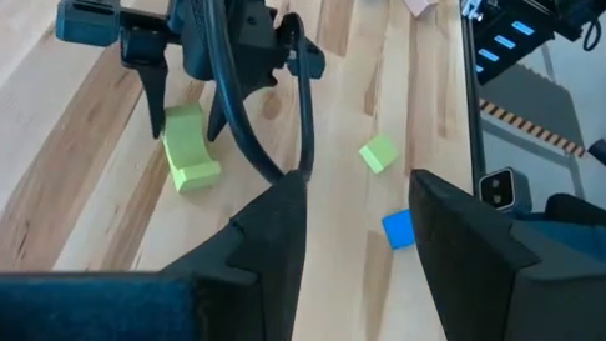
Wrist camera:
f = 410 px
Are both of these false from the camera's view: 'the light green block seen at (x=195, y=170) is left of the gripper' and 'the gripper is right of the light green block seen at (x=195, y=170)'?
No
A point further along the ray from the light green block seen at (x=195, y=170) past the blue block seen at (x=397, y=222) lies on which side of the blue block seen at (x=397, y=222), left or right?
Right
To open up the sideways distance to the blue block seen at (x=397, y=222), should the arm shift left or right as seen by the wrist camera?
Left
